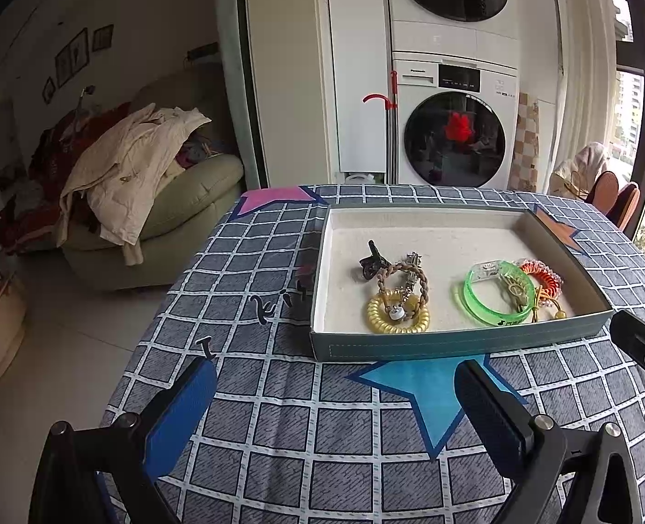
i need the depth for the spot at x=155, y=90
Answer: Close to 1224mm.
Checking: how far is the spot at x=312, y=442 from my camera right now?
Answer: 160mm from the camera.
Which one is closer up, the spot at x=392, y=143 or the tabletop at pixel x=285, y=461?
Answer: Pretty sure it's the tabletop at pixel x=285, y=461.
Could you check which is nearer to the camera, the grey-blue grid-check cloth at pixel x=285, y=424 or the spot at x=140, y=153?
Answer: It looks like the grey-blue grid-check cloth at pixel x=285, y=424 is nearer.
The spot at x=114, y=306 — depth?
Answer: Around 1130mm.
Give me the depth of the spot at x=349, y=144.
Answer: Around 1294mm.
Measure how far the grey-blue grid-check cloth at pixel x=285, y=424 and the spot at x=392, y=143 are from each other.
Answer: It's about 1120mm.
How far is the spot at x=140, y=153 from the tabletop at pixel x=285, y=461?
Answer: Approximately 1103mm.
